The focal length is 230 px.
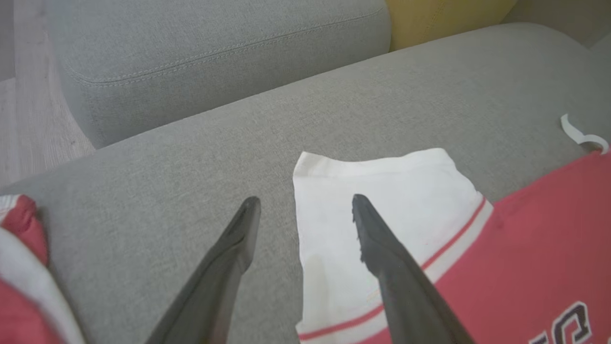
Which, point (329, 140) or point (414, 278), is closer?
point (414, 278)

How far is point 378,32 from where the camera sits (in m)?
0.435

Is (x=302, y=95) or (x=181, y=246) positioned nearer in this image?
(x=181, y=246)

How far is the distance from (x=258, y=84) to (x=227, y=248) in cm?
32.7

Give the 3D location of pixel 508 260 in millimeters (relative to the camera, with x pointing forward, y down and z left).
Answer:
(171, 59, -154)

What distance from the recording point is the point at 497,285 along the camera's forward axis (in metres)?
0.162

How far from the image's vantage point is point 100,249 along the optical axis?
0.153 metres

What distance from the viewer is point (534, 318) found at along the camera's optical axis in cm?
15.5

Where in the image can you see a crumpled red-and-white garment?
[19,267]

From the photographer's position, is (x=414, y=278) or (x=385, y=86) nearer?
(x=414, y=278)

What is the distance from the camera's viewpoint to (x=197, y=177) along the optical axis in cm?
18.5

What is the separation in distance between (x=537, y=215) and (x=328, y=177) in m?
0.183

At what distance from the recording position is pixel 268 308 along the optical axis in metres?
0.144

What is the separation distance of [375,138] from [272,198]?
4.36 inches

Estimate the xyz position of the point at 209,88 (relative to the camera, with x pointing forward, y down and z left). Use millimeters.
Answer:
(323, -131, 133)

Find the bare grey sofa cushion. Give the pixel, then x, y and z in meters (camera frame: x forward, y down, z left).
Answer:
(167,158), at (0.196, -0.020, 0.116)

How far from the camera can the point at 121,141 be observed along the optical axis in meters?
0.209

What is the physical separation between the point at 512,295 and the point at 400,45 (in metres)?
0.516

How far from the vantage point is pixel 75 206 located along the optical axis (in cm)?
16.9
